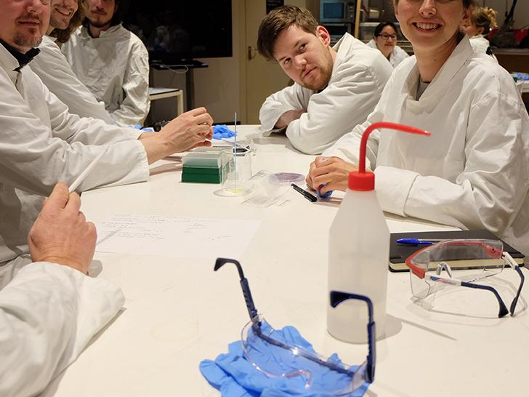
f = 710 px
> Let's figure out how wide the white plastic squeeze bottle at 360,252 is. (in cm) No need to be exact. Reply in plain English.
For the white plastic squeeze bottle at 360,252, the width is 7 cm.
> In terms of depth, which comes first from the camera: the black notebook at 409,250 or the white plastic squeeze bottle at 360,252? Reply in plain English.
The nearer to the camera, of the black notebook at 409,250 and the white plastic squeeze bottle at 360,252, is the white plastic squeeze bottle.
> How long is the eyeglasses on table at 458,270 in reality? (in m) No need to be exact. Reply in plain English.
At its longest, the eyeglasses on table at 458,270 measures roughly 0.17 m.
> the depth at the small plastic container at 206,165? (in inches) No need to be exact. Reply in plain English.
Along the camera's viewing axis, the small plastic container at 206,165 is 57 in out.
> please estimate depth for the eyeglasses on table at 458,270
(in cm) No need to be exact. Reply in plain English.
The eyeglasses on table at 458,270 lies at roughly 103 cm from the camera.
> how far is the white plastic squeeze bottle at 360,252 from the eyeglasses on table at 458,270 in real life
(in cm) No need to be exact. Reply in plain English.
Going straight from the eyeglasses on table at 458,270 to the white plastic squeeze bottle at 360,252 covers 27 cm.
